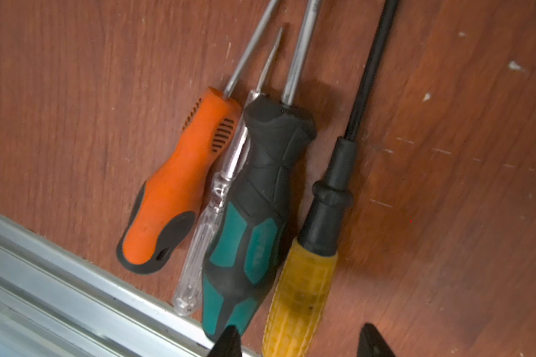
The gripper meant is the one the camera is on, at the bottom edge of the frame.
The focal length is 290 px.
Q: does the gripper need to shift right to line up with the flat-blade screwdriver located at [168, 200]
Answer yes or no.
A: no
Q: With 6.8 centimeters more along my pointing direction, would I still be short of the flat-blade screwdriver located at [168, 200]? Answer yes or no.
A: no
